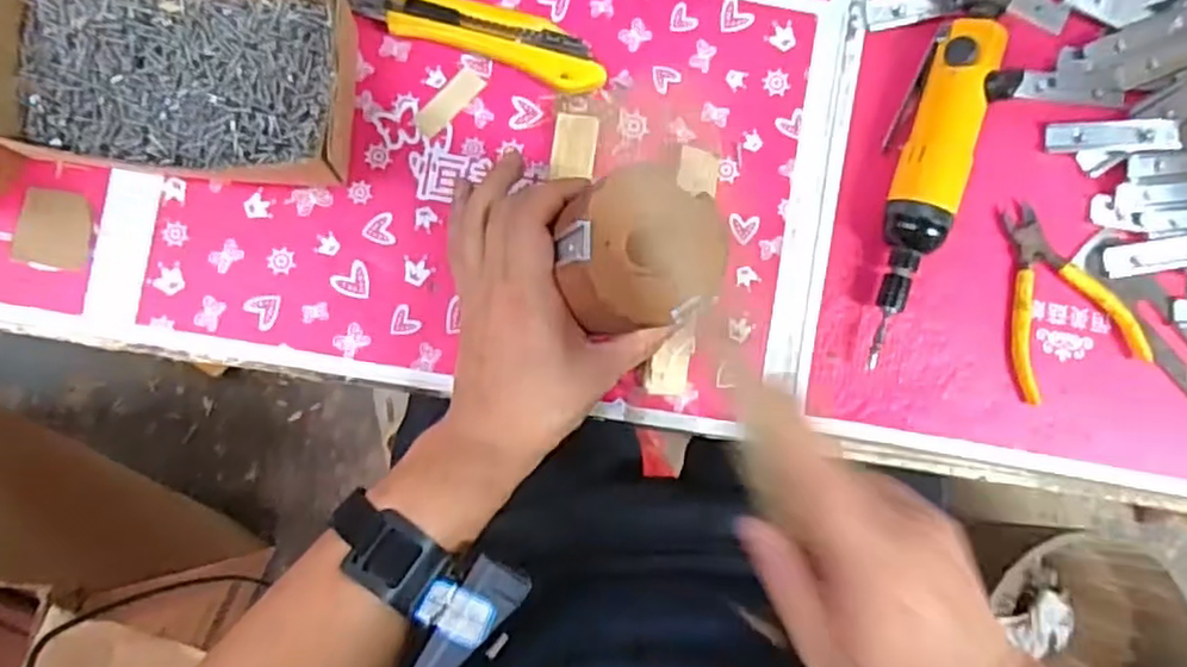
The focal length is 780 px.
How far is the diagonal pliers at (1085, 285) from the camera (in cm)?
49.9
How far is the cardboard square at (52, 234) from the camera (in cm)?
44.1
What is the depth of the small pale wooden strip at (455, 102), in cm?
47.3
